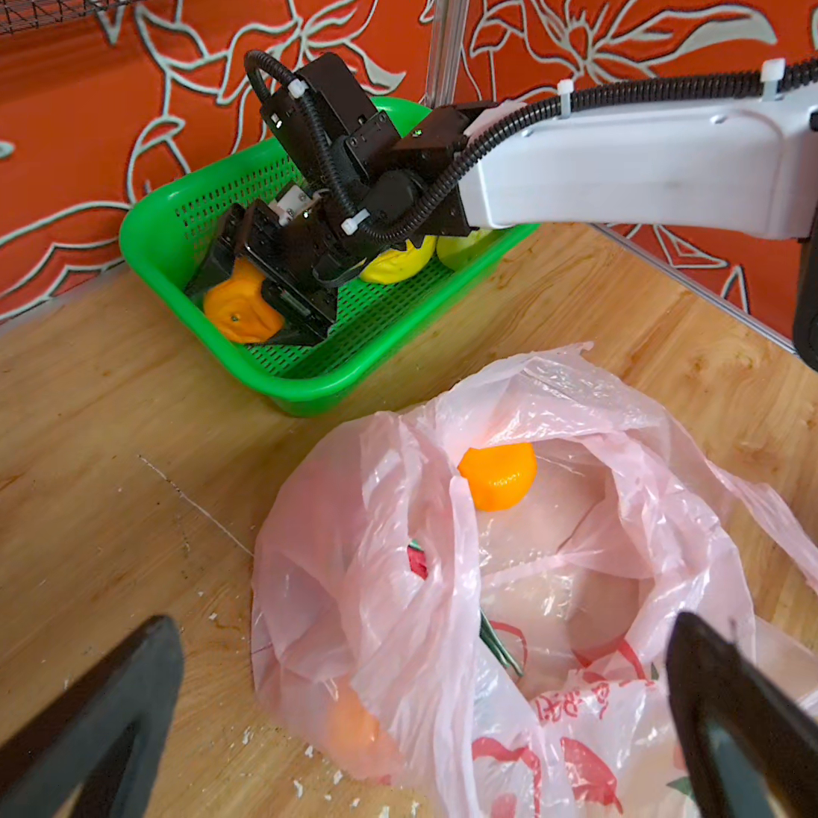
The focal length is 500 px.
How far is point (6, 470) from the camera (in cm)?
40.3
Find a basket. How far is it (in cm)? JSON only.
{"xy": [372, 303], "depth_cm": 53.9}
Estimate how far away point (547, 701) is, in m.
0.29
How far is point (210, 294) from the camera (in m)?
0.41
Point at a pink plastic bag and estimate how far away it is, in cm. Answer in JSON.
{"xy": [381, 679], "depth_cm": 20.9}
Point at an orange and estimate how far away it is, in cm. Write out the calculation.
Position in the image: (501, 471)
Edges: (495, 447), (502, 510)
Size in pixels = sqrt((502 - 495)**2 + (510 - 447)**2) = 63 px
True size ~ 4.9 cm
Distance from the camera = focal length * true size / size in pixels = 500 * 4.9 / 63 = 38.9 cm
